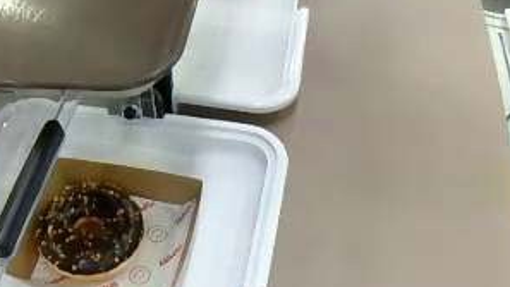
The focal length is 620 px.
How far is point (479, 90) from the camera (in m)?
0.644
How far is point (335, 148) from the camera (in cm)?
60.3
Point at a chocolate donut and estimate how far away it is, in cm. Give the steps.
Location: (90, 229)
Opposite edges: (54, 265), (124, 194)
Apparent span = sqrt((124 - 54)^2 + (265 - 194)^2) = 100 px
Real span: about 9.0 cm
Depth = focal length * real span / apparent span = 620 * 9.0 / 100 = 55.8 cm
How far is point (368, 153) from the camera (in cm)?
59.7
